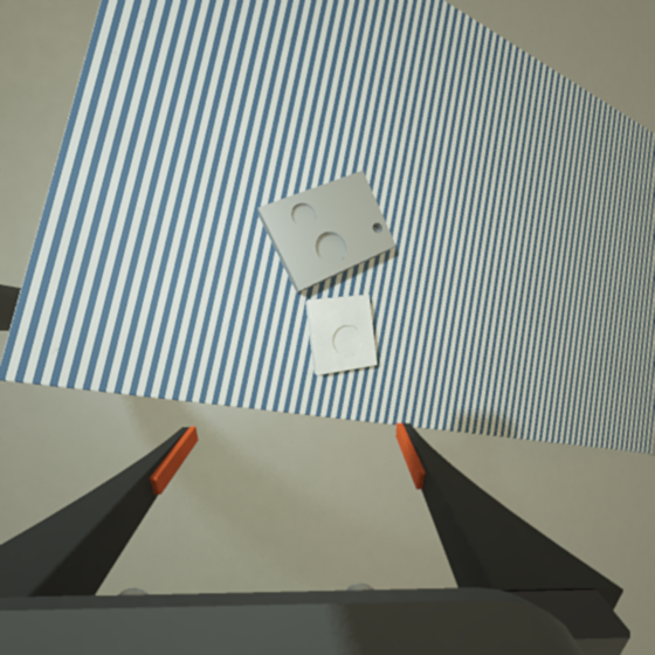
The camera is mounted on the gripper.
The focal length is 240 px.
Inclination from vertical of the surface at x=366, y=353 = 89°
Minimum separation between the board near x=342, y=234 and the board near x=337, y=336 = 0.013 metres
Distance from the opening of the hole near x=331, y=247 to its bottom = 0.006 metres
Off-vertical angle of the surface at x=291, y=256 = 89°
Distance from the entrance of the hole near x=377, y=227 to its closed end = 0.011 metres
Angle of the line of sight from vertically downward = 15°
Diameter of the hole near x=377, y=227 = 0.013 metres
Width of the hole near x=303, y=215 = 0.028 metres
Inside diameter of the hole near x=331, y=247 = 0.037 metres
